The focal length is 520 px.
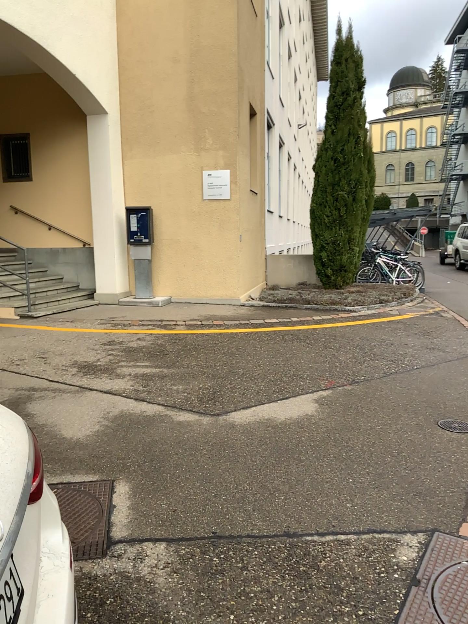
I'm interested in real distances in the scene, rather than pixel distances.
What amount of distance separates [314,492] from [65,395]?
2649mm

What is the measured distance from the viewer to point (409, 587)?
2.23 m

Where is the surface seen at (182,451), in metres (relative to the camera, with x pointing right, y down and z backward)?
(-0.34, 0.99, -3.51)

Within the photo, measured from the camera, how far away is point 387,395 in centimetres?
471

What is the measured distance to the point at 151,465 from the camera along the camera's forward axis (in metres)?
3.28

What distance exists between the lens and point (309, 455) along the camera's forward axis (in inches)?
136

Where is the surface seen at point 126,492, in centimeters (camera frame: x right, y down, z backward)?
(-60, 107, -295)

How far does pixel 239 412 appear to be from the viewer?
4.34 meters

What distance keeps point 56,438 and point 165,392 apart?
1368 millimetres

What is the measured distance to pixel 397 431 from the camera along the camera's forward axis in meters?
3.87

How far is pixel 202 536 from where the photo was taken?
257 centimetres

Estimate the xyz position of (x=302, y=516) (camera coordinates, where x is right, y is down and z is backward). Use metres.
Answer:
(0.37, 1.12, -2.74)

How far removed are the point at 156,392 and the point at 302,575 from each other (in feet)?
9.05

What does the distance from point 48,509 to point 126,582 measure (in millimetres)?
722

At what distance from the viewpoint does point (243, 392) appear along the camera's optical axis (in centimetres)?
491

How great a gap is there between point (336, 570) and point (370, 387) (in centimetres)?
278

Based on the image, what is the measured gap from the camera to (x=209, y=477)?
315cm

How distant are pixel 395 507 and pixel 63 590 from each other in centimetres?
191
